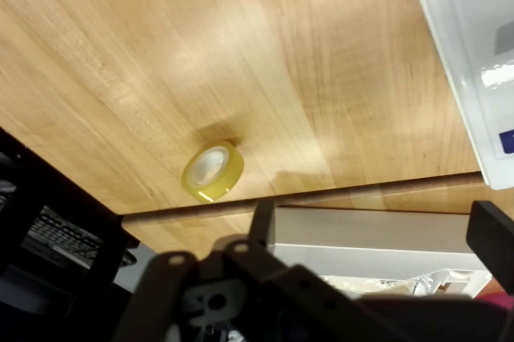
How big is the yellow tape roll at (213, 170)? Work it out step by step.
True span ~ 4.4 cm
Edge pixels: (190, 194), (235, 149)
Span in the image = sqrt((235 - 190)**2 + (194 - 149)**2) = 64 px
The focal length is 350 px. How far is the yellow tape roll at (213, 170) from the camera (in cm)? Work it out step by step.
Depth = focal length * true span / span in the image = 350 * 4.4 / 64 = 24.1 cm
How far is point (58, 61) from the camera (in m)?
0.216
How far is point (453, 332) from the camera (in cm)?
8.3
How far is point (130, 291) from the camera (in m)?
1.118
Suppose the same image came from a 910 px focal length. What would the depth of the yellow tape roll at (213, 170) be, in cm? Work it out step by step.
Depth = focal length * true span / span in the image = 910 * 4.4 / 64 = 62.6 cm
